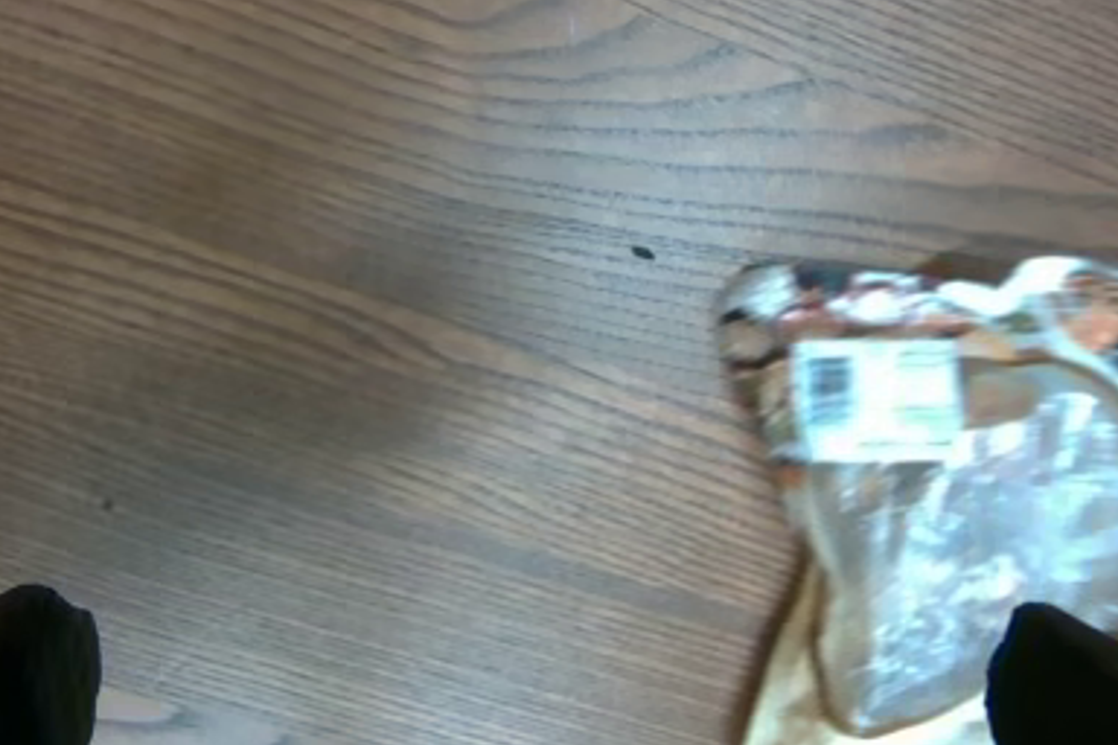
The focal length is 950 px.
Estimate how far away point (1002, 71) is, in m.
0.341
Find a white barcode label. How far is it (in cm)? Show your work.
Location: (871, 385)
Endpoints: (796, 400), (959, 400)
Span in the image = 959 - 796 = 163 px
Real span: about 6.4 cm
Depth = focal length * real span / span in the image = 950 * 6.4 / 163 = 37.3 cm
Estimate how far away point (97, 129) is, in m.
0.311
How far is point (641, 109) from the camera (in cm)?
32.9
